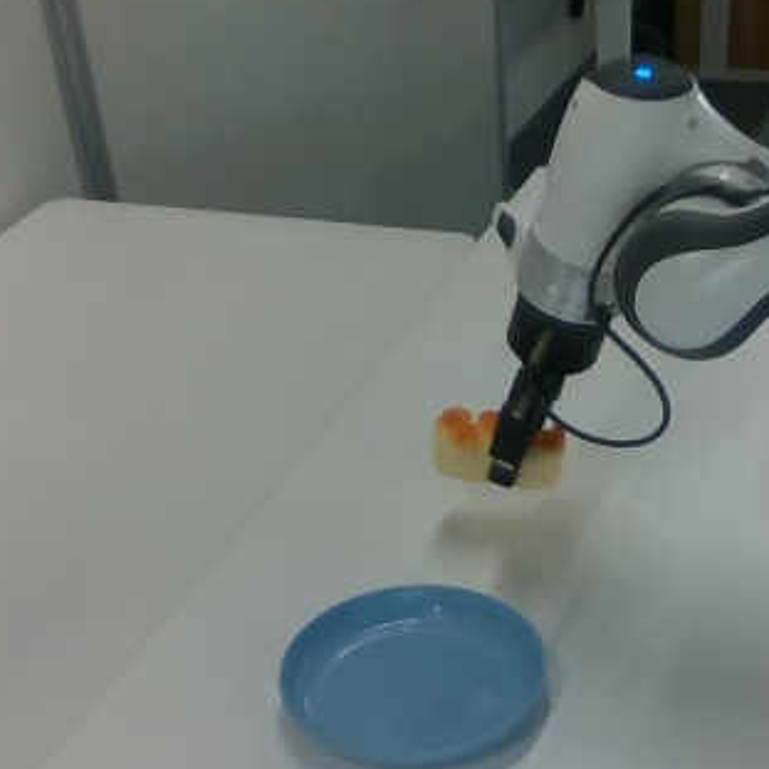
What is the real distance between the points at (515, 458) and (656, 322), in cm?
23.4
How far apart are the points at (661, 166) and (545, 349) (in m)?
0.171
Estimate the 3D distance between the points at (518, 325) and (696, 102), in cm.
21.7
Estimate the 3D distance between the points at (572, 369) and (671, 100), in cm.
22.7
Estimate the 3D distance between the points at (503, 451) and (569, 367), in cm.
8.9
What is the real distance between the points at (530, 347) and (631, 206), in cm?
14.6
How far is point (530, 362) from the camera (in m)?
1.145
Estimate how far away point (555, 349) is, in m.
1.131
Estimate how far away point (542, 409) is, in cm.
118.4
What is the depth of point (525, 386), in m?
1.160
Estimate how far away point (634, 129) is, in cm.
99.4
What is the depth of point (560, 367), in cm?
114.2
